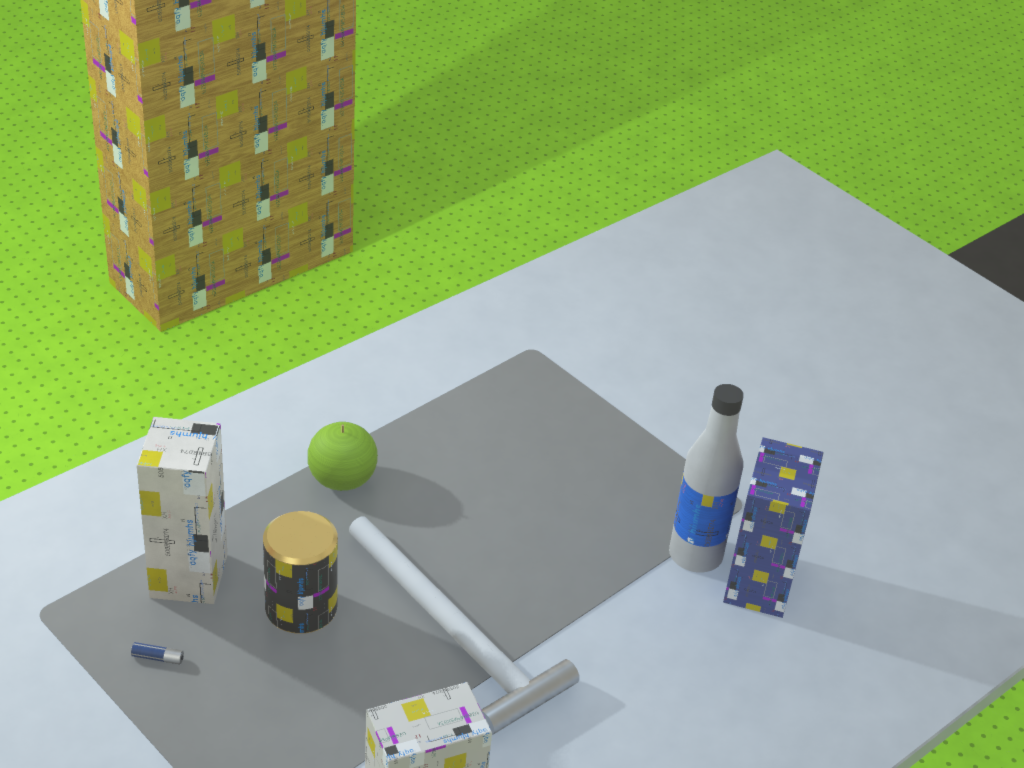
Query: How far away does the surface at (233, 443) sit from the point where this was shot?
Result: 6.4 feet from the camera.
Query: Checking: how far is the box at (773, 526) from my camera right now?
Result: That's 5.6 feet.
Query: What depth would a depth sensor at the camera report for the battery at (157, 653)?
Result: The camera is 5.5 feet from the battery at (157, 653).
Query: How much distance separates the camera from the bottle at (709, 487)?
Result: Depth: 5.8 feet.
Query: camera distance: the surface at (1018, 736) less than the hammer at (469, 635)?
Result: no
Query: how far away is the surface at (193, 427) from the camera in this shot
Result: Roughly 5.5 feet from the viewpoint.
